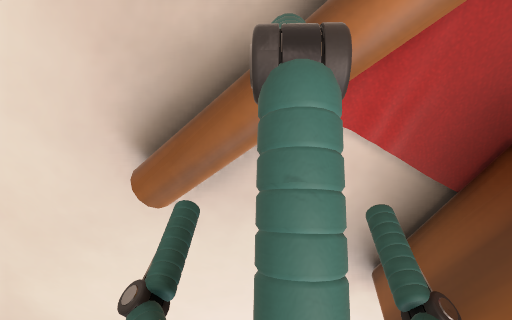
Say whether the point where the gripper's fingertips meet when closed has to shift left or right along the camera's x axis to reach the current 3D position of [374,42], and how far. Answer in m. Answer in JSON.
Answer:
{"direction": "right", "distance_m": 0.036}

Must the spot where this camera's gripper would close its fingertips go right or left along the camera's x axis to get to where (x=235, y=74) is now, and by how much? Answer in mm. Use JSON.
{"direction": "left", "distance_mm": 25}

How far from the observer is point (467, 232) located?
18.8cm

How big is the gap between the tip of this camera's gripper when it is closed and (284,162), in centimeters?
9.2

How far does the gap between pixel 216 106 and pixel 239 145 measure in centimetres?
2.5

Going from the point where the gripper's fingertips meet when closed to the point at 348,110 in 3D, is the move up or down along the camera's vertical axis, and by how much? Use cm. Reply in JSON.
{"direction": "up", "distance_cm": 3.4}

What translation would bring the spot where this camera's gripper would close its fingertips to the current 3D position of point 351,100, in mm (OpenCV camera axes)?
(45, -39, 39)

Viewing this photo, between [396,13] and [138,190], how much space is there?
6.87 inches

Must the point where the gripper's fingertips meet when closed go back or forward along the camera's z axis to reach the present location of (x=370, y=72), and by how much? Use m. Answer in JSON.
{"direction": "forward", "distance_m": 0.028}

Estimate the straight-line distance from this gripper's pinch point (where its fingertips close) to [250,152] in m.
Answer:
0.076

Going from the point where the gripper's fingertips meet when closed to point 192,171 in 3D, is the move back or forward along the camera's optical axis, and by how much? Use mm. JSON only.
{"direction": "forward", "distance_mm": 39}

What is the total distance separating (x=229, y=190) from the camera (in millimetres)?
230

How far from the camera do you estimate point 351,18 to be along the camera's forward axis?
112 mm

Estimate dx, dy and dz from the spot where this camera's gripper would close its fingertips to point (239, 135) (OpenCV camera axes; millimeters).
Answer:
(-21, -16, 20)

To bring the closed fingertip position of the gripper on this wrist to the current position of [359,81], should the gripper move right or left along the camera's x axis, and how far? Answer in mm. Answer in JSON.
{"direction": "right", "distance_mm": 47}

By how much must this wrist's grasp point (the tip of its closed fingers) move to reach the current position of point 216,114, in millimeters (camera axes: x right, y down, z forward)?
(-34, -28, 20)

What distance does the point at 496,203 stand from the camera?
0.571 feet

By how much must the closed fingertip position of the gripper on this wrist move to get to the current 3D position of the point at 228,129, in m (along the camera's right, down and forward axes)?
(-0.027, -0.019, 0.018)

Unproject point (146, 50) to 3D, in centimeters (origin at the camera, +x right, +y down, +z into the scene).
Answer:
(-6.4, -6.4, 16.3)

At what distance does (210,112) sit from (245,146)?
27 millimetres
